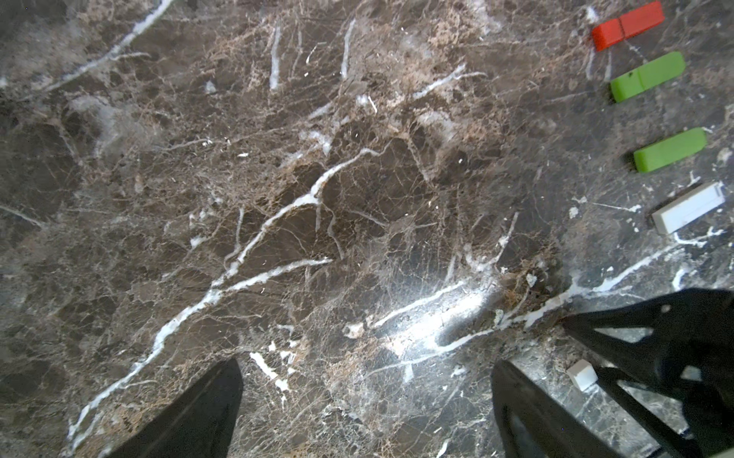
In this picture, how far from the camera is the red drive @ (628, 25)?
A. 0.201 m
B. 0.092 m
A. 0.201 m
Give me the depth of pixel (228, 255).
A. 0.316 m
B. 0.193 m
B. 0.193 m
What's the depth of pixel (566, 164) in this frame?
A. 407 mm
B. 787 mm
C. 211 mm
C. 211 mm
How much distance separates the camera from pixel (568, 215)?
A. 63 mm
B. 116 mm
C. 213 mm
C. 213 mm
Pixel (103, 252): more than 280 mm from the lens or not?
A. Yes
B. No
B. No
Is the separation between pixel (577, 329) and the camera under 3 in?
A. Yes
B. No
B. No
